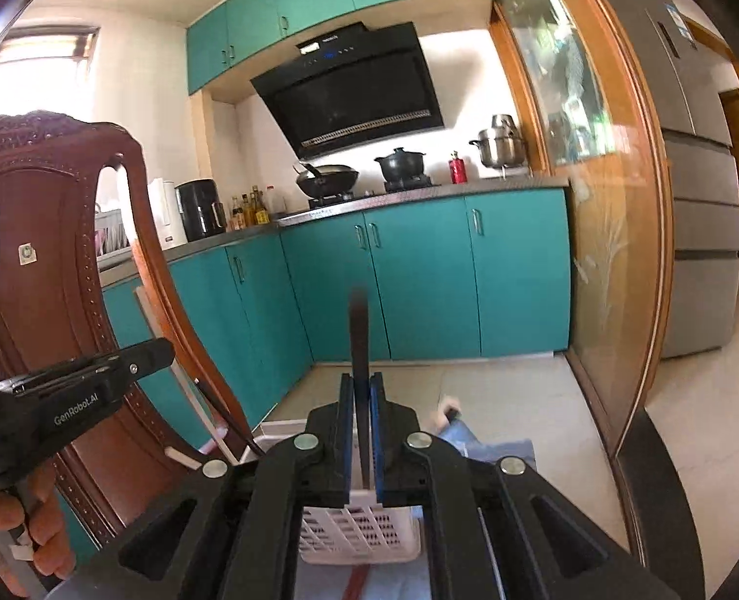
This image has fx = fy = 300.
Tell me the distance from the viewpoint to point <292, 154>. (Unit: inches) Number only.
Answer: 67.7
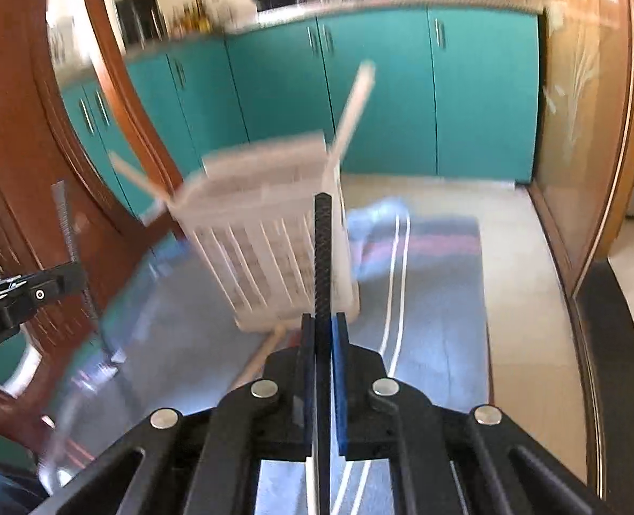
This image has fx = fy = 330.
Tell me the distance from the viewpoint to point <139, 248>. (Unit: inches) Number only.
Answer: 14.9
